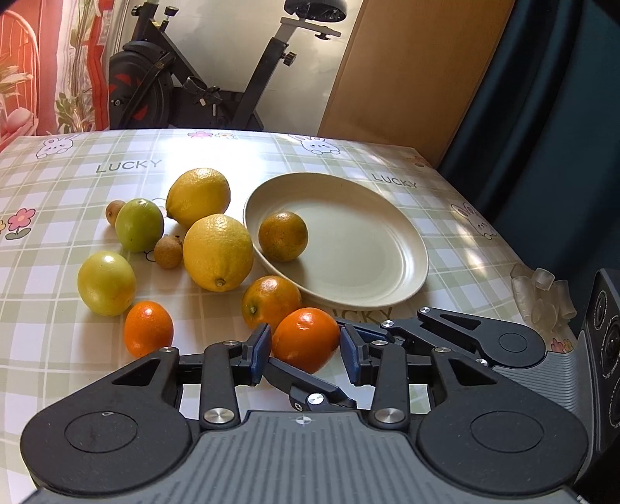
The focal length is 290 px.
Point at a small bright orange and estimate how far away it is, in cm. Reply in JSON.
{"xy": [305, 339], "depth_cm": 13.6}
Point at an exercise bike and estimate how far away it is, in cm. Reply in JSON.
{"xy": [217, 89], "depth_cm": 73.8}
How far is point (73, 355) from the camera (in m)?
0.143
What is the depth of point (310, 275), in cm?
25.9
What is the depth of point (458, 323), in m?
0.164
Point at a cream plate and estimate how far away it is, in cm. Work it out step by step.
Pixel: (356, 240)
Edge pixels: (257, 187), (414, 295)
Size in pixels = sqrt((414 - 257)**2 + (295 - 187)**2) = 191 px
Actual size ~ 18.2 cm
Depth = focal length * actual size / size in pixels = 290 * 18.2 / 191 = 27.6 cm
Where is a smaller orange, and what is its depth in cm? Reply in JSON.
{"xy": [148, 328], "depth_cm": 15.2}
